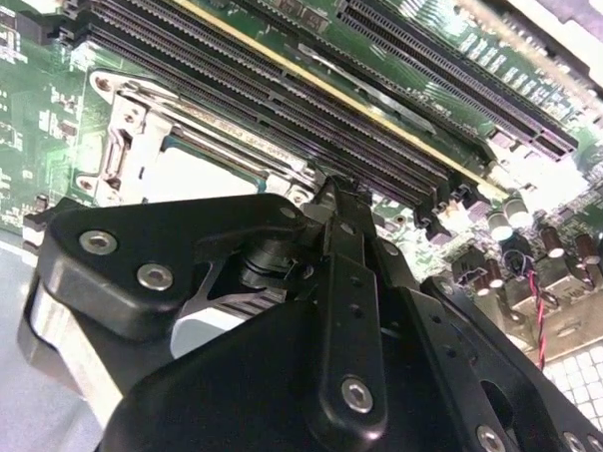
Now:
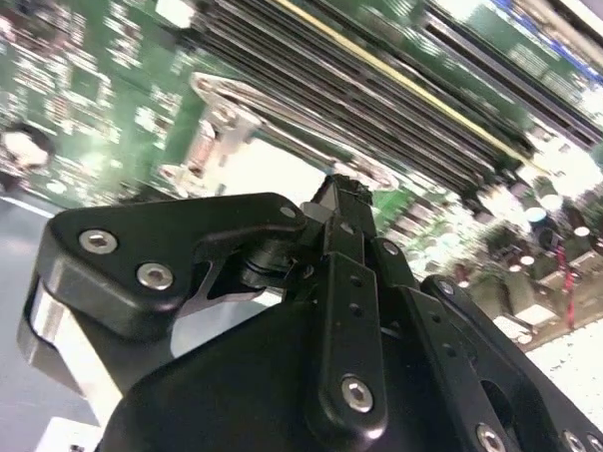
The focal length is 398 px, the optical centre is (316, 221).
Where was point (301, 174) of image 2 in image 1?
[231, 186]
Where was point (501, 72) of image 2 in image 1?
[446, 67]
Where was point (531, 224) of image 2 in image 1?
[499, 242]
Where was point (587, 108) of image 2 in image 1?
[556, 110]
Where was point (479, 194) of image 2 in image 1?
[434, 210]
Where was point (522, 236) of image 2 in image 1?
[490, 255]
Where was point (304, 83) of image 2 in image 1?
[219, 82]
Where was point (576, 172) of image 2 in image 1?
[548, 184]
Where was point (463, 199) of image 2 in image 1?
[417, 215]
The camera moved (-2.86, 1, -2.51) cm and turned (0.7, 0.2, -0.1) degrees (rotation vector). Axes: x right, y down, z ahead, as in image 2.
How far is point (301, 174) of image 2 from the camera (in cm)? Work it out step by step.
Same point in image 1: (231, 186)
Lens distortion: small
Corrected for the turn = (231, 186) rotated by (-0.7, -0.2, 0.1) degrees = (230, 191)
Shift in x = 230 - 301 = -71 px
Pixels from centre = 230 - 316 = -86 px
Depth = (focal length × move right - pixels from centre × move ahead) / shift = (398 × (-2.86) - (-86) × (-2.51)) / (-71) = (-1138.28 - 215.86) / (-71) = -1354.14 / (-71) = 19.1 cm
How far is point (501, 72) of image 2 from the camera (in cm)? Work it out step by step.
Same point in image 1: (446, 67)
Lens distortion: small
Corrected for the turn = (446, 67) rotated by (-0.7, -0.2, 0.1) degrees = (444, 73)
Shift in x = 444 - 501 = -57 px
Pixels from centre = 444 - 316 = 128 px
Depth = (focal length × move right - pixels from centre × move ahead) / shift = (398 × (-2.86) - 128 × (-2.51)) / (-57) = (-1138.28 - (-321.28)) / (-57) = -817 / (-57) = 14.3 cm
